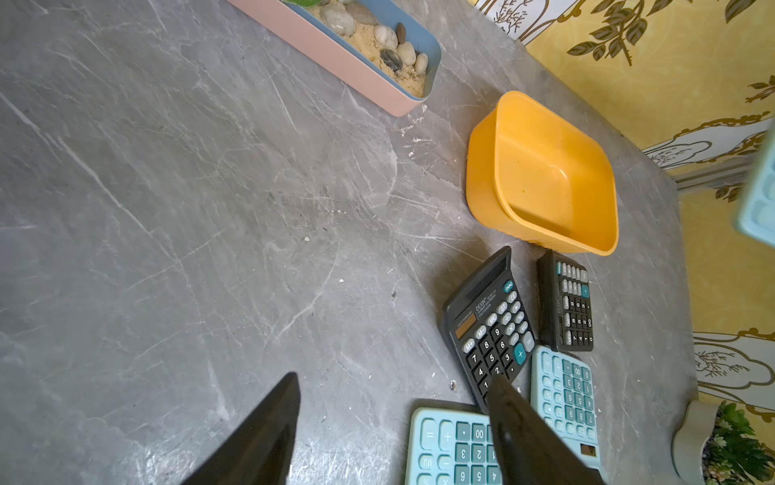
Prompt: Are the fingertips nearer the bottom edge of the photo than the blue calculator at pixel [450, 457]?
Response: no

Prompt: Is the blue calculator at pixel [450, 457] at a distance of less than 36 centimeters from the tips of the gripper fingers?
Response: yes

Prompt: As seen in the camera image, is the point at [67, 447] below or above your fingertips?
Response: below

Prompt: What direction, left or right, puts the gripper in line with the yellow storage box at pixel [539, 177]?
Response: right

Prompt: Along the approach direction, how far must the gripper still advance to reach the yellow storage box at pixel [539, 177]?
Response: about 359 millimeters

